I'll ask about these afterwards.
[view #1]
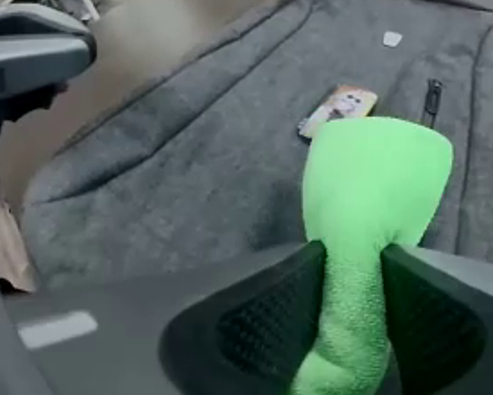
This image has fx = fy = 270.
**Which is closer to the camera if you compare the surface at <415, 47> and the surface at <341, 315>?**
the surface at <341, 315>

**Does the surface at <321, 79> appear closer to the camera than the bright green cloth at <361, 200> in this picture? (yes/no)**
no

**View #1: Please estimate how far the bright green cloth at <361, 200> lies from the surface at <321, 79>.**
~6.9 inches

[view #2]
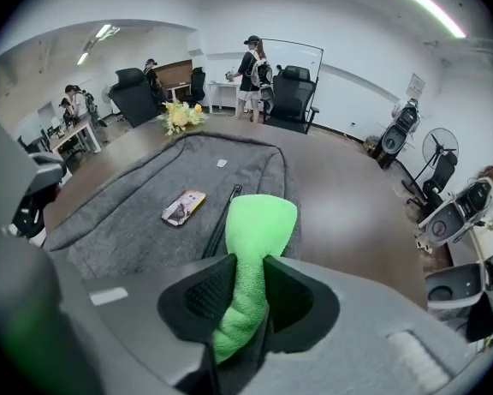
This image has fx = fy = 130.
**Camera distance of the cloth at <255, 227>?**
~4.3 inches

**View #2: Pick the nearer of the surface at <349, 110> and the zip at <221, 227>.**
the zip at <221, 227>

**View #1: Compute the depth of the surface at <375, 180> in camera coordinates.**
~4.0 inches

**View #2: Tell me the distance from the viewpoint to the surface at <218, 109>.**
~119.7 inches

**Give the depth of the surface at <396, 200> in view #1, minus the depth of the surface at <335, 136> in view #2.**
-91.6 inches

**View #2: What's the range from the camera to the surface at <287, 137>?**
~17.8 inches

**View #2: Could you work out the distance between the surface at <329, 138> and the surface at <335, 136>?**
~11.1 inches

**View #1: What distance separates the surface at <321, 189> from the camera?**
~4.5 inches

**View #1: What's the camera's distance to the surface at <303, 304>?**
~3.8 inches

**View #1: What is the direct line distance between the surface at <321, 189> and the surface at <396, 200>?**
~1.3 inches

